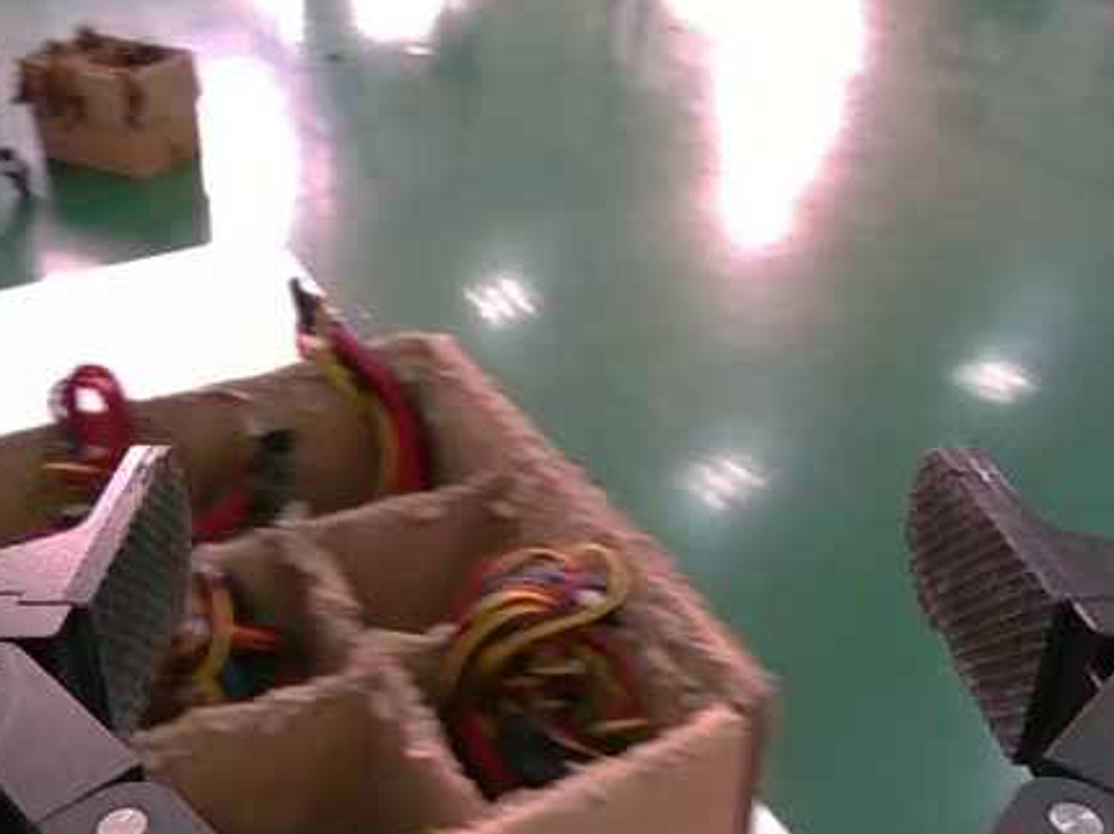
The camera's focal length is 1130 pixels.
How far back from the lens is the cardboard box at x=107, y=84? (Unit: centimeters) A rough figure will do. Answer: The depth is 289 cm.
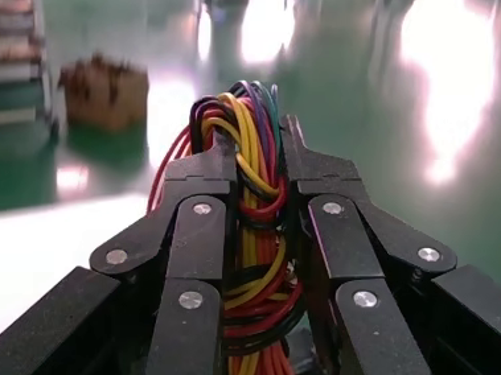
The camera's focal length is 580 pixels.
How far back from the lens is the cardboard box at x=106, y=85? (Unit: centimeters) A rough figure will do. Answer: The depth is 292 cm.
